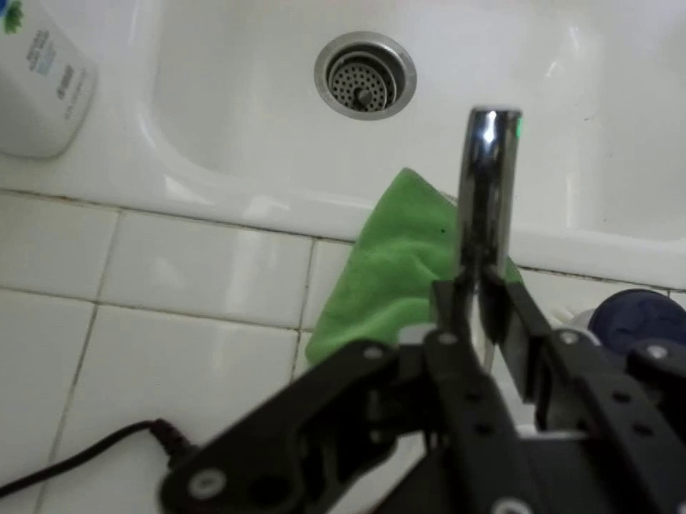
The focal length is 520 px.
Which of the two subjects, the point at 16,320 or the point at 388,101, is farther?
the point at 388,101

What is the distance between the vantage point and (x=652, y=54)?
46.7 centimetres

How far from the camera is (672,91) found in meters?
0.431

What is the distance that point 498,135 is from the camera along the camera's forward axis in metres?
0.159

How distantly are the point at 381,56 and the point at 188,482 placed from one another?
0.576m

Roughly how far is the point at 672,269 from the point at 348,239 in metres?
0.208

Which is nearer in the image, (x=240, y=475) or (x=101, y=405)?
(x=240, y=475)

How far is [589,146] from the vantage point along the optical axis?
1.778 ft

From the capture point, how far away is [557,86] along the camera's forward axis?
1.883 feet

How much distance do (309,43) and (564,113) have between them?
0.964 feet

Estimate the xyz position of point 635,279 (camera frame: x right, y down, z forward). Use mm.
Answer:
(184, 14, 317)

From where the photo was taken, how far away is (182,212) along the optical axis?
1.039 ft

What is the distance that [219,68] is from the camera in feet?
1.704

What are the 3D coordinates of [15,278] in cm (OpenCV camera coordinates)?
(-17.8, 1.2, 30.2)

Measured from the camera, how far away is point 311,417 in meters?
0.099

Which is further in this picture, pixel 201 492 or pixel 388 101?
pixel 388 101

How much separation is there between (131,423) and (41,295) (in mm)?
87

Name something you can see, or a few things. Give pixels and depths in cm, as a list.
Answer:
- metal spoon (487, 186): 16.3 cm
- green cloth (390, 265): 29.4 cm
- sink (640, 128): 46.7 cm
